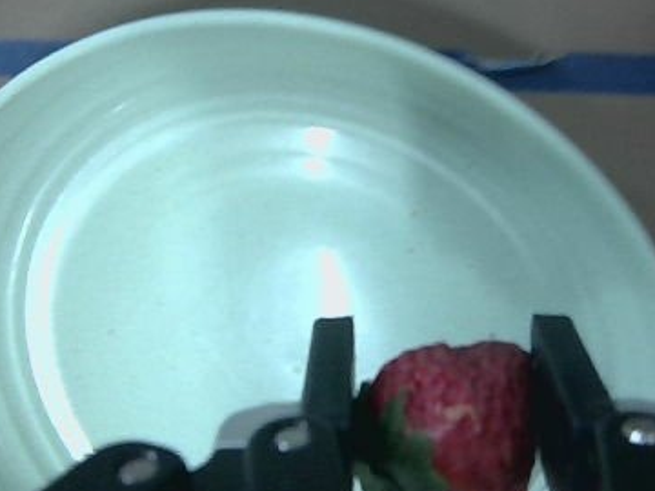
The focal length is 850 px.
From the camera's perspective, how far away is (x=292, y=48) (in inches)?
7.21

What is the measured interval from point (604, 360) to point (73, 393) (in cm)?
14.3

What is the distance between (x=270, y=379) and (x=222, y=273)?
3.2 cm

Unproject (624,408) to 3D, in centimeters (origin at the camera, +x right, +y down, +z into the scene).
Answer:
(4.4, 2.4, 12.5)

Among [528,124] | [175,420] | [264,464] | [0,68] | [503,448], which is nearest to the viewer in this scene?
[264,464]

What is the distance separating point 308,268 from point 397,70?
0.199ft

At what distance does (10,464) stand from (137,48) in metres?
0.13

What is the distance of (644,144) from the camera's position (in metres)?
0.19

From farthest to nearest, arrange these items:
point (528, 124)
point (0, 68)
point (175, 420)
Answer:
1. point (175, 420)
2. point (0, 68)
3. point (528, 124)

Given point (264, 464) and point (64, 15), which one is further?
point (64, 15)

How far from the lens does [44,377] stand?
0.800ft

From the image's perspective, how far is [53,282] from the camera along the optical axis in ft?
0.76

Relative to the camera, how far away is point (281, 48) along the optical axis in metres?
0.18

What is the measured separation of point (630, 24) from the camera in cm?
18.1

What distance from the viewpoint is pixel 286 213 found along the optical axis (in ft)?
0.70

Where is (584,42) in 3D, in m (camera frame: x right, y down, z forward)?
(0.058, -0.045, 0.185)

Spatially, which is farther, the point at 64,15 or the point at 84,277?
the point at 84,277

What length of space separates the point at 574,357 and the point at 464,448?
0.92 inches

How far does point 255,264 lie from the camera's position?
0.22 metres

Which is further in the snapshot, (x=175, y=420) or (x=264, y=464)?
(x=175, y=420)

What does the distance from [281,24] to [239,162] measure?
4.5 cm

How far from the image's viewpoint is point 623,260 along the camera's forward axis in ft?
0.60

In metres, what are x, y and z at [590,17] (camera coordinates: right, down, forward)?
(0.058, -0.051, 0.183)
